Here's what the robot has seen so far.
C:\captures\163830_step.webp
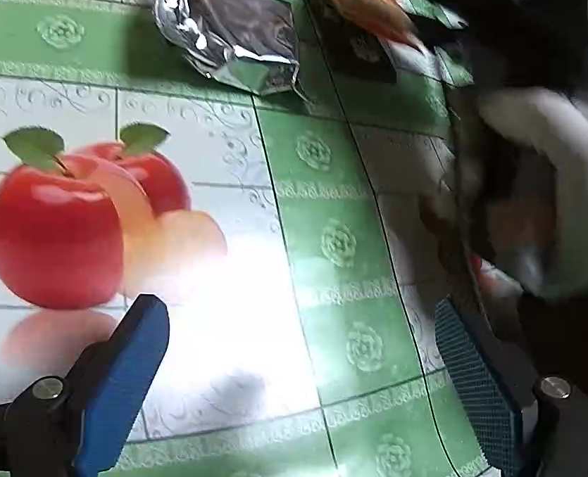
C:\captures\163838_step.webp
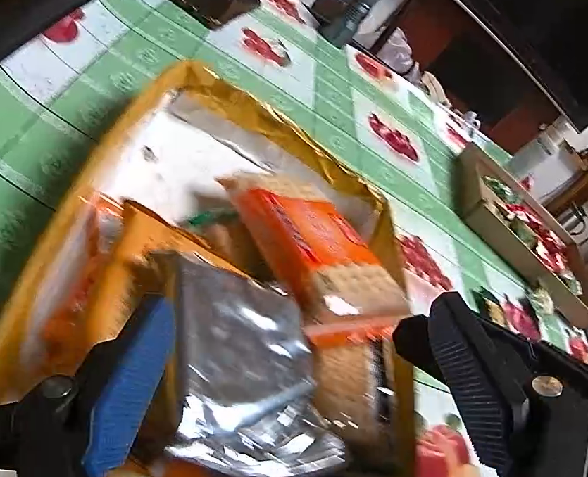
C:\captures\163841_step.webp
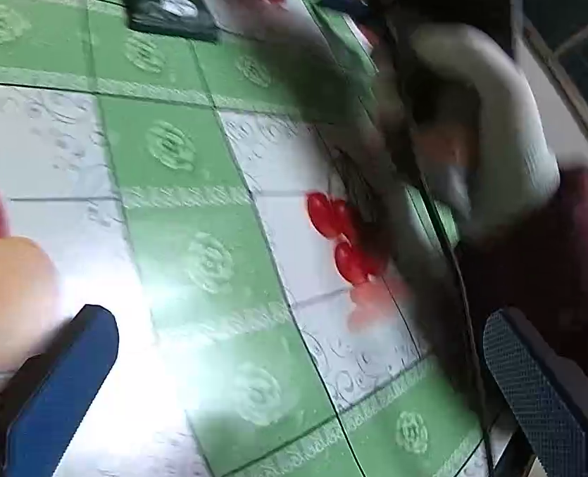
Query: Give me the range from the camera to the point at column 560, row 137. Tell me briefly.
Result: Around 2484 millimeters.
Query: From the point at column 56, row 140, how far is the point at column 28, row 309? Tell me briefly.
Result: Roughly 58 millimeters.
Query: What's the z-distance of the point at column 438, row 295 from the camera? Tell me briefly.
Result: Close to 244 millimeters.
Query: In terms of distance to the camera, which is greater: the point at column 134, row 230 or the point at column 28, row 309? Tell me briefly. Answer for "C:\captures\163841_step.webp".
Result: I'd go with the point at column 134, row 230.
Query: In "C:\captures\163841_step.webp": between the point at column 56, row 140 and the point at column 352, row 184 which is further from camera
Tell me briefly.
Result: The point at column 352, row 184 is more distant.
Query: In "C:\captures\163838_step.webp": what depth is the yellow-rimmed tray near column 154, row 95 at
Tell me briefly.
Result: 219 millimeters.
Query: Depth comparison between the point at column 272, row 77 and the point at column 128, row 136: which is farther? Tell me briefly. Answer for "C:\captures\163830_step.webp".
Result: The point at column 272, row 77 is farther.
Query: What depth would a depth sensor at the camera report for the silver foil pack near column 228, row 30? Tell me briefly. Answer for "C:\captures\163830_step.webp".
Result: The silver foil pack near column 228, row 30 sits about 180 millimeters away.
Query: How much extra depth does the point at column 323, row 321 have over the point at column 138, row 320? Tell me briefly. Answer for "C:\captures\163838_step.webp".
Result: That's about 80 millimeters.
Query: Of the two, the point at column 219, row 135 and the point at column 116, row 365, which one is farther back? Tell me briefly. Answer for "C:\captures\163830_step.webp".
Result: It would be the point at column 219, row 135.
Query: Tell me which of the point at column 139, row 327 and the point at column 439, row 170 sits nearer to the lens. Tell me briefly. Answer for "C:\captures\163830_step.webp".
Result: Pretty sure it's the point at column 139, row 327.
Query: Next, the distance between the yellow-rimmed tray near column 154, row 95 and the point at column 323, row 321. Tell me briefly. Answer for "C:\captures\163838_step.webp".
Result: It comes to 147 millimeters.
